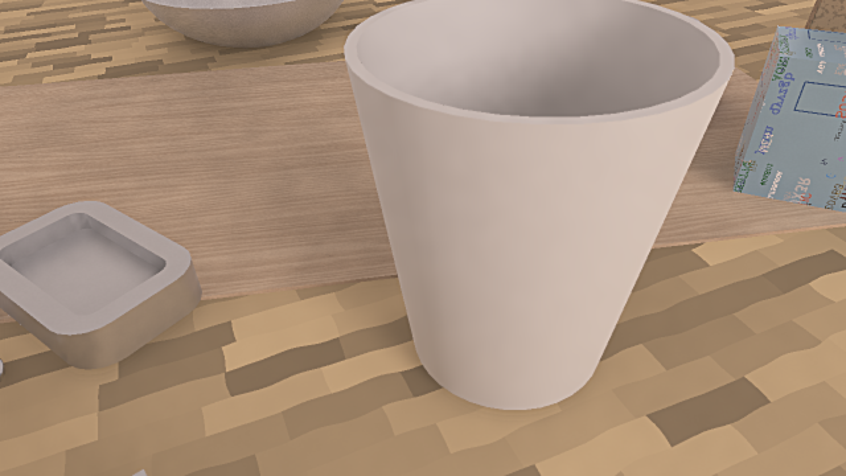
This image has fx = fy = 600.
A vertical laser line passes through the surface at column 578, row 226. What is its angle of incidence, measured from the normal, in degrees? 82
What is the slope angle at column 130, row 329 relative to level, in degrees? 90
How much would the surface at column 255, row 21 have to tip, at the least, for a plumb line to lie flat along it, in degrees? 29
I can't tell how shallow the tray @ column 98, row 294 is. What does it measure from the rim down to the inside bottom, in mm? 8
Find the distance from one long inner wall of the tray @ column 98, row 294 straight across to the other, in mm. 34
